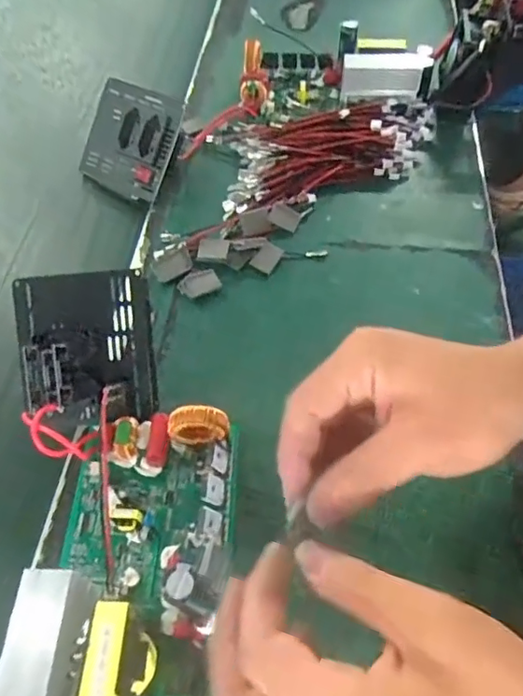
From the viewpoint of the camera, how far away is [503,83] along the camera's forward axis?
3.352 feet

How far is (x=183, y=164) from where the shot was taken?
488 mm

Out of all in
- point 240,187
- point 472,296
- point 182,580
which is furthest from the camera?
point 240,187

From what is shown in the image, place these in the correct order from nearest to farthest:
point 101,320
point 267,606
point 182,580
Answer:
point 267,606, point 182,580, point 101,320

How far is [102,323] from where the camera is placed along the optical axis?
1.130 feet

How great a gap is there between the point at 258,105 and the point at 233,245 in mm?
185

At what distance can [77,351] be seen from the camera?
0.343 meters

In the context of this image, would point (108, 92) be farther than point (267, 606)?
Yes

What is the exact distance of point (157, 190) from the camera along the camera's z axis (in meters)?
0.463

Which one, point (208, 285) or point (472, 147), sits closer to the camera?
point (208, 285)

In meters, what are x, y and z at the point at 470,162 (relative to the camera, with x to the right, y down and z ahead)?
(0.189, -0.168, 0.486)

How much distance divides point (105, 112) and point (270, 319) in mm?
256

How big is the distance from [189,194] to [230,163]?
52 mm

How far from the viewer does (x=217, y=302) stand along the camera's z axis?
1.335ft

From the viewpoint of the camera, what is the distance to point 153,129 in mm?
456

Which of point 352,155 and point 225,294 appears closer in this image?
point 225,294

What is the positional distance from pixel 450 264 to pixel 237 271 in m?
0.166

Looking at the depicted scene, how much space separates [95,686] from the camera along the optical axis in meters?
0.223

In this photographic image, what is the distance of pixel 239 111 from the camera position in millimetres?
506

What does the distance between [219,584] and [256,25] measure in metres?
0.634

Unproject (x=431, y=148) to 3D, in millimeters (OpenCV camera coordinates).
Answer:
(155, -181, 486)

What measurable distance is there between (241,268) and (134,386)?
0.431ft

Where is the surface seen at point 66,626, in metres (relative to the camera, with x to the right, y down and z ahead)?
(-0.087, 0.125, 0.241)
